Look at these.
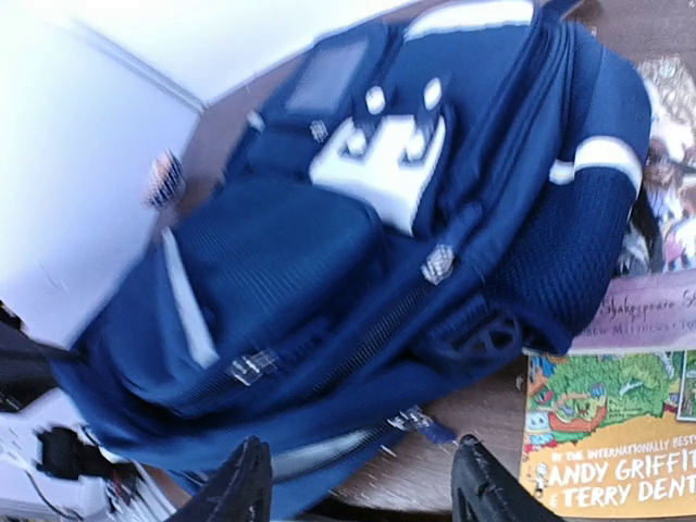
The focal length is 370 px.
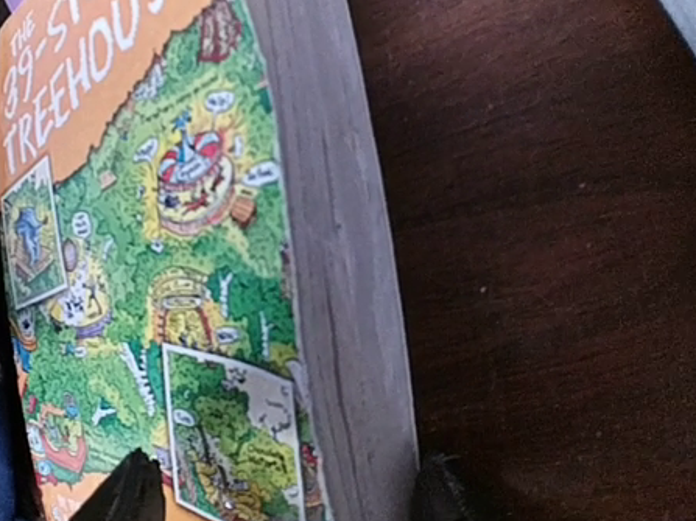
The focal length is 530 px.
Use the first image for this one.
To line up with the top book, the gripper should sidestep right.
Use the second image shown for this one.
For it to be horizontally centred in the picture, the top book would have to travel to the right.
